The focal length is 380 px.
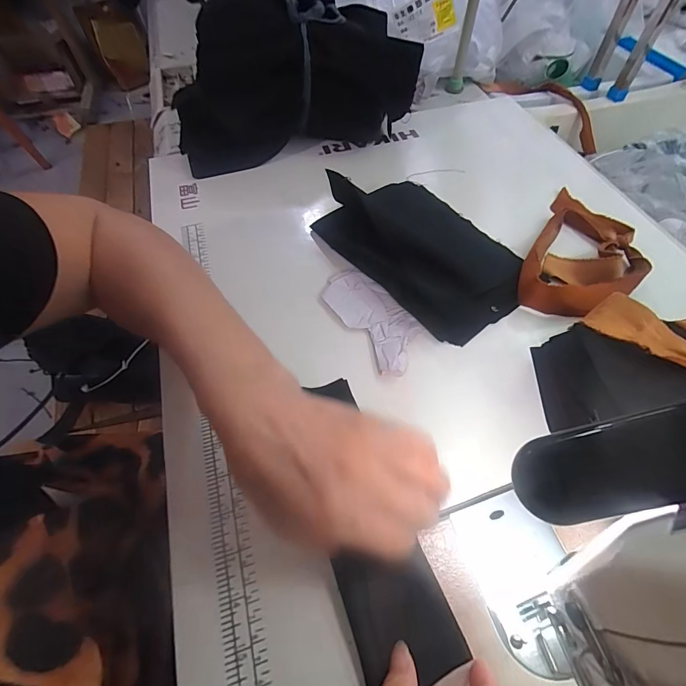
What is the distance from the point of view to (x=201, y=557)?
0.272 meters

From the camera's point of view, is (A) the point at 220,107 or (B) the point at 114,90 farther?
(B) the point at 114,90

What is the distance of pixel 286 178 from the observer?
46.9 centimetres

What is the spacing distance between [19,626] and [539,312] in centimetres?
41.2

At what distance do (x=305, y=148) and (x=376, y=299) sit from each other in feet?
0.879

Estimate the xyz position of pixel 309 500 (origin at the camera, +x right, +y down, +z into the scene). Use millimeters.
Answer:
(-16, 78, 196)

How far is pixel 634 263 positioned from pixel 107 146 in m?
1.237

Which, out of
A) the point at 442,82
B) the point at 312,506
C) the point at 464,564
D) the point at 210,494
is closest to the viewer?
the point at 312,506

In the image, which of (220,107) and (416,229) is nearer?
(416,229)

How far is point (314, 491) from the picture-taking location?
196 mm

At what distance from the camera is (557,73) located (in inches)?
27.79

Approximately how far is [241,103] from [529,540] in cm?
51.7

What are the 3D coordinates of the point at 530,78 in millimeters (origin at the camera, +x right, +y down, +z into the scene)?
(383, -539, 718)

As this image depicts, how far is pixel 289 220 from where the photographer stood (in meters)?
0.437

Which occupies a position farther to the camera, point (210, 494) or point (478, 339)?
point (478, 339)

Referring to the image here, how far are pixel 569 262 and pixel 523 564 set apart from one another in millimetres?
288

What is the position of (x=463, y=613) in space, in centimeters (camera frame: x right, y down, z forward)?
(7.6, 16.7, 24.5)

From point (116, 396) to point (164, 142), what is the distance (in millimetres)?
362

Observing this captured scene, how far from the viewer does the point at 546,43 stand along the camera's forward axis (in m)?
0.675

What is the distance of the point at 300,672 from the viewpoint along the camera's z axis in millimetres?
243

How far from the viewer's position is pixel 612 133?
609 millimetres

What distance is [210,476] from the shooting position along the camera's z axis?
295mm

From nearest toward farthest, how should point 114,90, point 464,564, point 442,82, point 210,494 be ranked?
point 464,564
point 210,494
point 442,82
point 114,90
